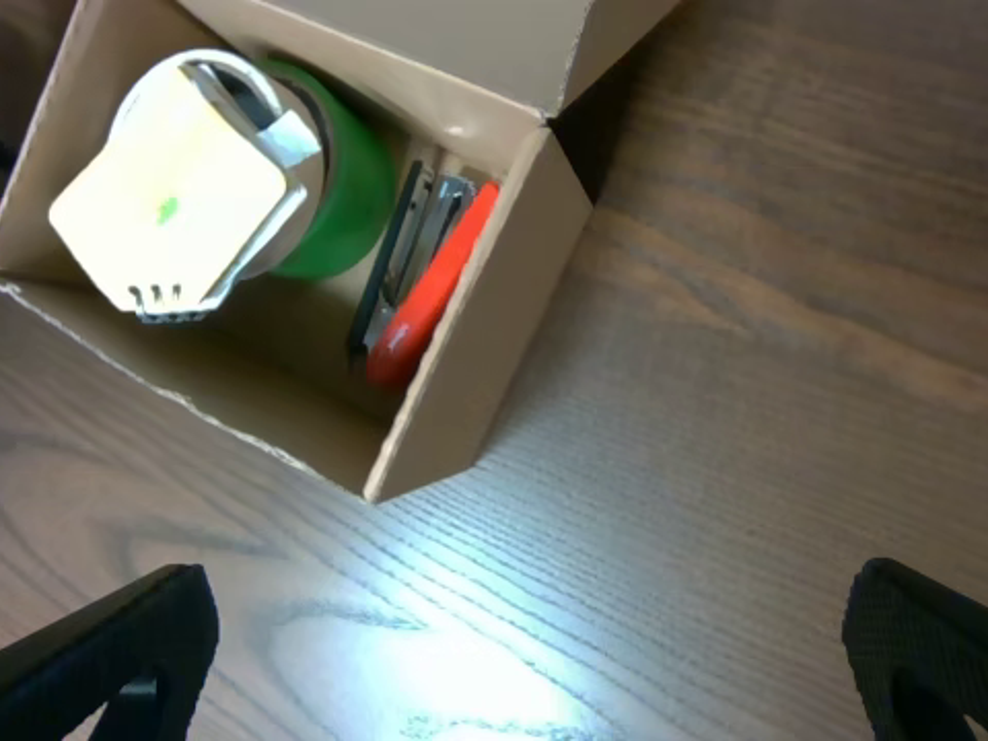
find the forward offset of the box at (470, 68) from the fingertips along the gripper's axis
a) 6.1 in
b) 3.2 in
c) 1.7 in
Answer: a
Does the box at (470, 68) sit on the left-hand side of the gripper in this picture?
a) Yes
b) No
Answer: a
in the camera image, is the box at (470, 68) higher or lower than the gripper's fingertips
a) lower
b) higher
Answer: b
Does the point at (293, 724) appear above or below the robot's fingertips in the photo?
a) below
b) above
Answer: a
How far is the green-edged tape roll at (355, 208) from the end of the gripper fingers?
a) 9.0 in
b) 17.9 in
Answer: a
